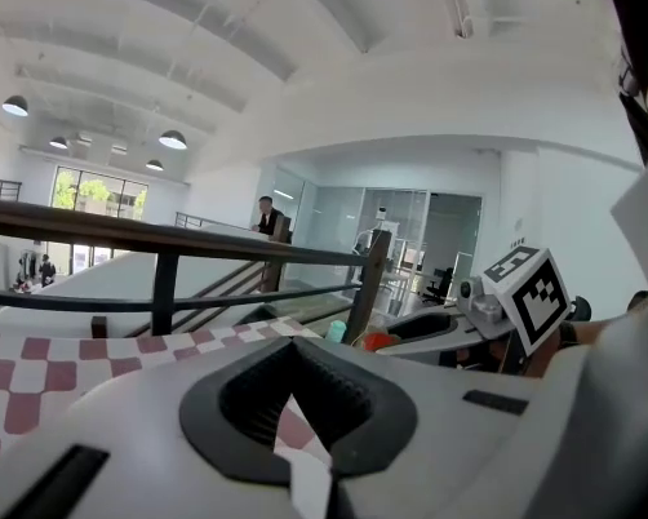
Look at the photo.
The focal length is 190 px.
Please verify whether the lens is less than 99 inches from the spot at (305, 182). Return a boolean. false
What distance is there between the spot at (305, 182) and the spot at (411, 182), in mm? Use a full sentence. The distance from the spot at (305, 182) to the spot at (411, 182) is 2278 millimeters.
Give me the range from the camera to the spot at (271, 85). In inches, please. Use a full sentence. From the lens, the spot at (271, 85) is about 107.9 inches away.
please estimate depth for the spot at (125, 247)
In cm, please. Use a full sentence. Measured from the camera, the spot at (125, 247) is 33.5 centimeters away.
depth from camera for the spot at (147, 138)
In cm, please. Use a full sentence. The depth of the spot at (147, 138) is 364.5 centimeters.
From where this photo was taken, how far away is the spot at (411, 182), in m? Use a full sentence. From the lens, the spot at (411, 182) is about 3.343 meters away.
